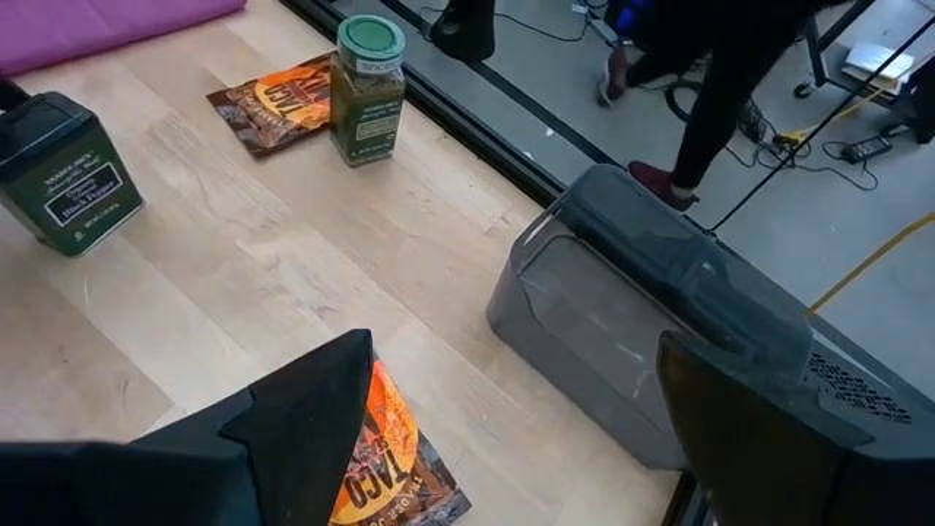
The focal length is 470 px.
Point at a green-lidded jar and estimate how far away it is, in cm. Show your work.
Pixel: (368, 81)
Endpoints: (332, 89), (404, 92)
Size in the image = sqrt((404 - 332)^2 + (92 - 89)^2) = 72 px
Actual size ≈ 5.2 cm
Distance = focal length * actual size / size in the image = 470 * 5.2 / 72 = 33.9 cm
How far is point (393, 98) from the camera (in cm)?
34.4
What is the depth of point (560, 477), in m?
0.31
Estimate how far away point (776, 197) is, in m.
1.98
